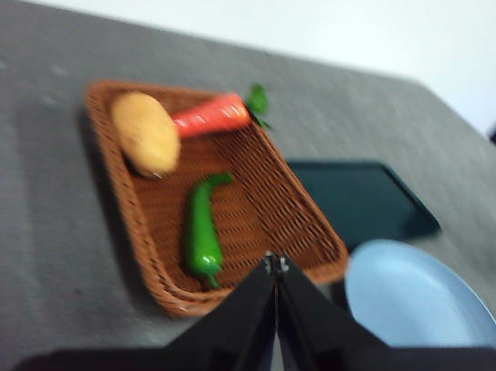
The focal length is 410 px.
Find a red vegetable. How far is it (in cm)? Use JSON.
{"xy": [224, 113], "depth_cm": 48.7}
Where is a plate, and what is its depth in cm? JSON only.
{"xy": [412, 302], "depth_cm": 48.1}
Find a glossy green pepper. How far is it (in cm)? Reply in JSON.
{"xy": [203, 254], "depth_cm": 35.5}
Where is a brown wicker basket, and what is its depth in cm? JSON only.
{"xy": [264, 211], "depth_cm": 46.2}
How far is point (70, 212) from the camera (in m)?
0.380
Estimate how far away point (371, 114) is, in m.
0.858
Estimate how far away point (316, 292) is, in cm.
10.3
